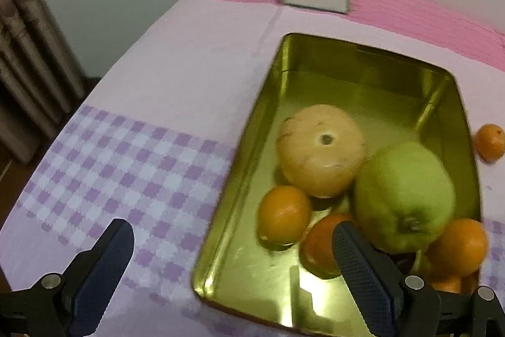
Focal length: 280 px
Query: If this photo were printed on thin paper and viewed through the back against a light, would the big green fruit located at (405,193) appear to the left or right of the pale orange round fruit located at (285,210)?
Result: Left.
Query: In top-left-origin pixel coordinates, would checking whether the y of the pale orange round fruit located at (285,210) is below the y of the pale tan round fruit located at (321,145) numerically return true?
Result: No.
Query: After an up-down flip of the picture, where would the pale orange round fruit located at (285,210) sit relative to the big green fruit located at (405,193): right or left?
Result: Left.
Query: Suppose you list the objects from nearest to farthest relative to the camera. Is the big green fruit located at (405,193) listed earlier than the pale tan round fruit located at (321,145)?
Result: Yes.
